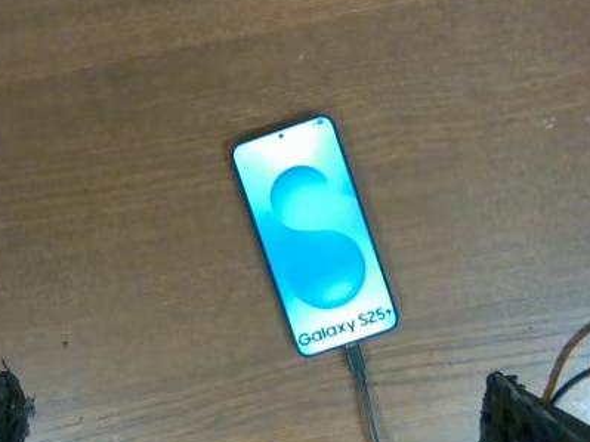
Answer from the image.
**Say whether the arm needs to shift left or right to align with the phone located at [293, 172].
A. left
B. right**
B.

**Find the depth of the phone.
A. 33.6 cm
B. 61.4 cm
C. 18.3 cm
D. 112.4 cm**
A.

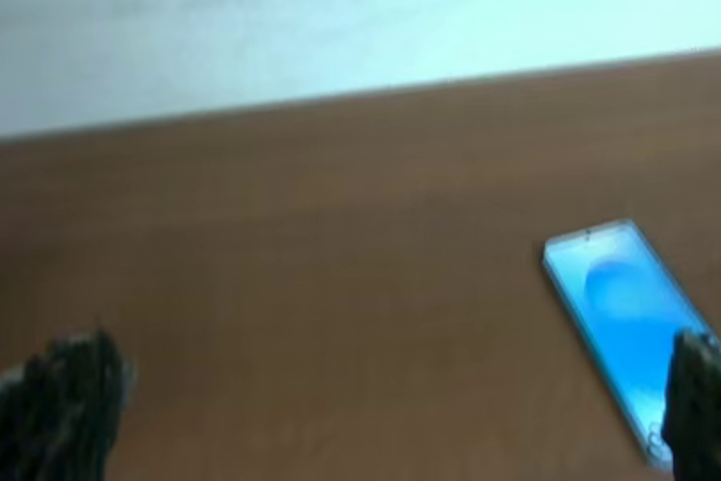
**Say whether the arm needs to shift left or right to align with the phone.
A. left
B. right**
B.

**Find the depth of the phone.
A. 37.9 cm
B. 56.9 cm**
A.

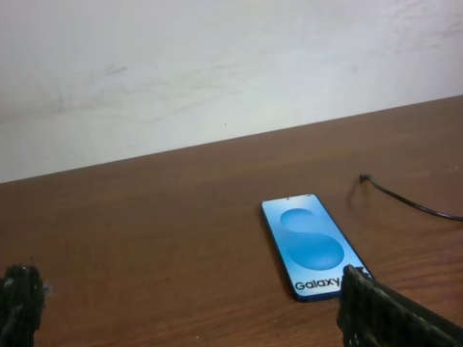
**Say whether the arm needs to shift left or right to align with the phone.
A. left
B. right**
B.

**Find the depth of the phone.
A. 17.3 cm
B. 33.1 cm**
B.

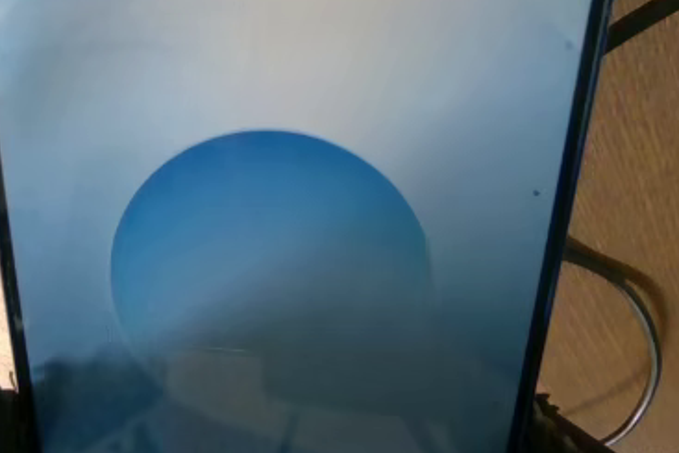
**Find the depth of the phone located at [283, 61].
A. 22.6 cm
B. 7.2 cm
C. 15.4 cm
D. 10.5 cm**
B.

